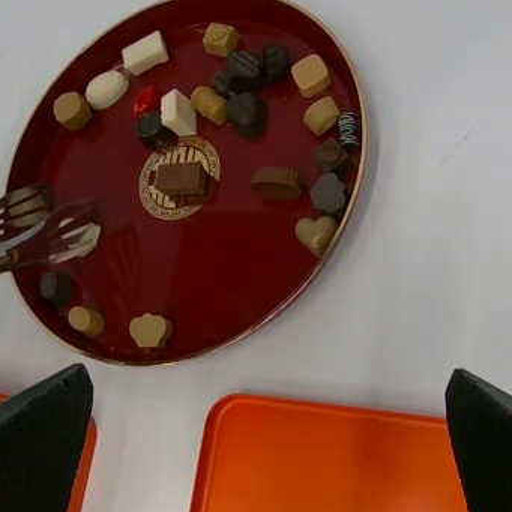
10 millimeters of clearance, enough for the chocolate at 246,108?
Nope
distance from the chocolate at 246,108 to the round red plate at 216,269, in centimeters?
11.9 centimeters
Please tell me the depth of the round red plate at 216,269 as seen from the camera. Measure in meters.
0.419 meters
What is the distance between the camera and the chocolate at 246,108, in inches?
16.7 inches
